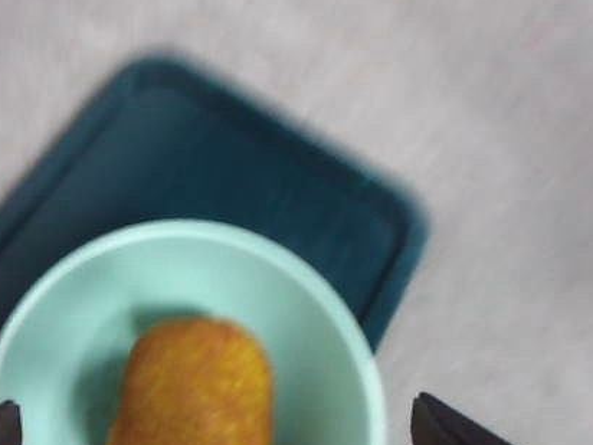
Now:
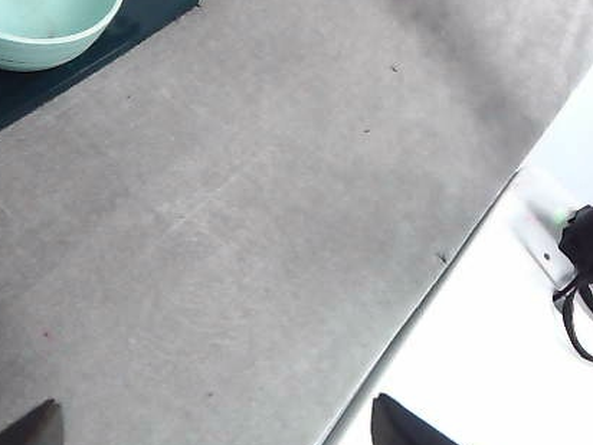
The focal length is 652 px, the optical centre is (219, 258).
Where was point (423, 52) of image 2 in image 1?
out of view
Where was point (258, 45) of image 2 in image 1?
[529, 274]
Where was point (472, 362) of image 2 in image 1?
out of view
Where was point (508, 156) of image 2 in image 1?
out of view
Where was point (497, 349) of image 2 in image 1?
out of view
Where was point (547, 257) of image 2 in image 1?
out of view
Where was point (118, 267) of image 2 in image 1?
out of view
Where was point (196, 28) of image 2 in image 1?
[436, 288]
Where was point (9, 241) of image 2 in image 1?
out of view
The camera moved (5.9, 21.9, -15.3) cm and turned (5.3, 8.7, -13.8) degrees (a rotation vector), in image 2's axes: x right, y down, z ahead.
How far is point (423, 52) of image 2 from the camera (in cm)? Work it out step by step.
Match in image 1: out of view, so can't triangulate
Depth by eye ≈ 54.3 cm
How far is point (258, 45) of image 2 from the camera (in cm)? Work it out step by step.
Match in image 1: (529, 274)
Lens distortion: small
Without the rotation = (529, 274) rotated by (-5.3, -8.7, 13.8) degrees = (400, 390)
Disparity in y = 390 - 45 = 345 px
Pixels from centre = 390 - 258 = 132 px
Depth = (focal length × move down - pixels from centre × move ahead) / disparity = (652 × 21.9 - 132 × (-15.3)) / 345 = (14278.8 - (-2019.6)) / 345 = 16298.4 / 345 = 47.2 cm
